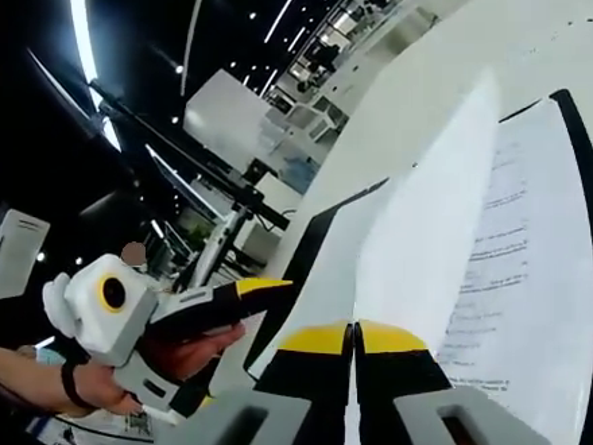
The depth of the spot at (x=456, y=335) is 14.9 centimeters.
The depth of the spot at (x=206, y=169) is 72.1 centimeters.
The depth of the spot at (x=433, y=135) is 33.6 centimeters.
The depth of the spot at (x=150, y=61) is 297.7 centimeters.
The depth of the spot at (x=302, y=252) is 50.9 centimeters.
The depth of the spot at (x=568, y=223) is 11.1 centimeters.
